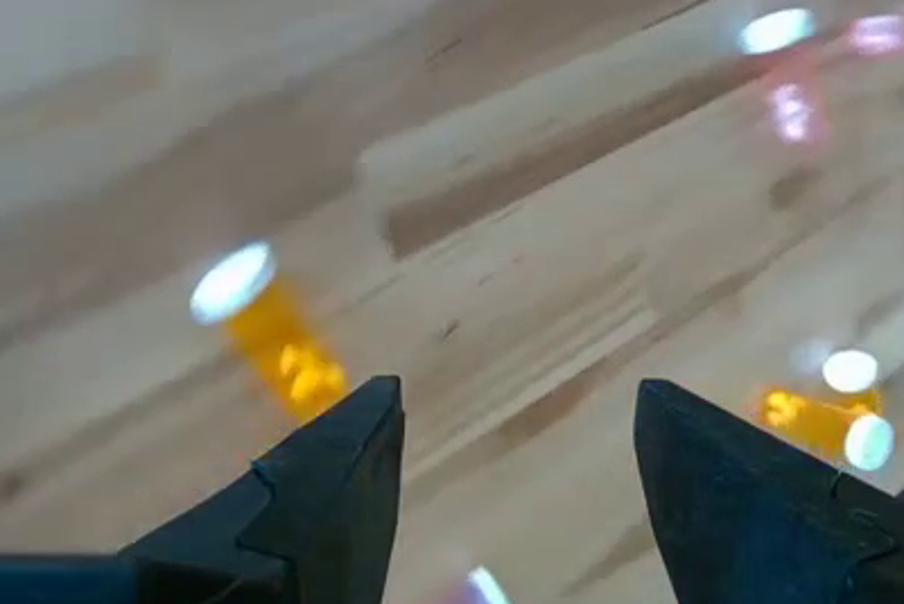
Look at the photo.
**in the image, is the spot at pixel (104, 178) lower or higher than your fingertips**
Higher.

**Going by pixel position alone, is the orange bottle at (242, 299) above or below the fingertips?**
Above.

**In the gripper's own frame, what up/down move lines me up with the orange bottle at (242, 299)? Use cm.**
3.9 centimetres down.

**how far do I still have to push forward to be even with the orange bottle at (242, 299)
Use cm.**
14.8 centimetres.

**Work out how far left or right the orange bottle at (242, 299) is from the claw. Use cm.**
9.1 centimetres left.

